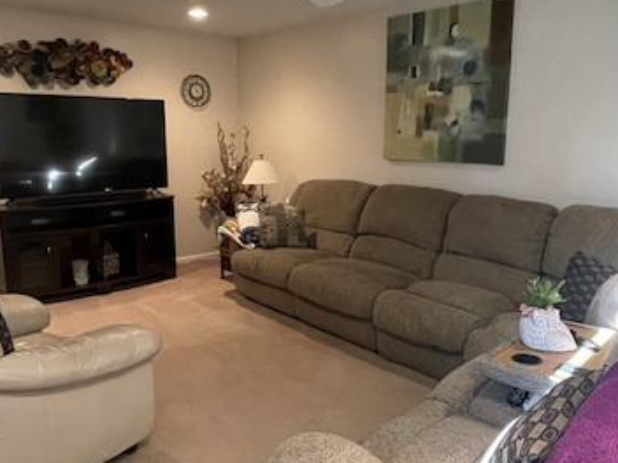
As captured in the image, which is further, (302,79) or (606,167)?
(302,79)

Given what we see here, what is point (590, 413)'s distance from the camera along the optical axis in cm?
99

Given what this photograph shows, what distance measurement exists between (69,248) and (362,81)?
9.21ft

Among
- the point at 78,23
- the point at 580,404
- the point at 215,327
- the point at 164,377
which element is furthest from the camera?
the point at 78,23

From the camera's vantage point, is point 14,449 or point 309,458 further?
point 14,449

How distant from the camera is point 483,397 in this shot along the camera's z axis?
1.93 m

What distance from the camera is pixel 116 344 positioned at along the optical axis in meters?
2.12

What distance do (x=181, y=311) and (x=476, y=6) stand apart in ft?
10.2

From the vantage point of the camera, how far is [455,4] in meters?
3.64

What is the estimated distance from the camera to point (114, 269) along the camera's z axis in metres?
4.72

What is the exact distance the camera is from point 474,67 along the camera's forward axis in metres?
3.59

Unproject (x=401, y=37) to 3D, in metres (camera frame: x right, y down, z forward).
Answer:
(0.72, -1.51, 3.99)

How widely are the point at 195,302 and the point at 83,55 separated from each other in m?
2.35

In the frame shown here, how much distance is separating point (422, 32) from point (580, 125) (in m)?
1.36

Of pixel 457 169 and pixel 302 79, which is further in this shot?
pixel 302 79

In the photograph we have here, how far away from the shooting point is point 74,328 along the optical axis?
3.78 metres

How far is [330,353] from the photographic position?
3351 millimetres

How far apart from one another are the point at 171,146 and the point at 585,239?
3.94 meters

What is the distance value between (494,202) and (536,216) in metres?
0.31

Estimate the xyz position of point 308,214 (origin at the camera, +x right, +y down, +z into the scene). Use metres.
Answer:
(0.00, -0.15, 4.66)

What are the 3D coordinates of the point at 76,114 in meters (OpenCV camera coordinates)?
(-1.93, -0.98, 4.41)

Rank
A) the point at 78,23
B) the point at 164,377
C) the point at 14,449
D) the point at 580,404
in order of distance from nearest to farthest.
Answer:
the point at 580,404
the point at 14,449
the point at 164,377
the point at 78,23

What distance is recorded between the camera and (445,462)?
1578mm
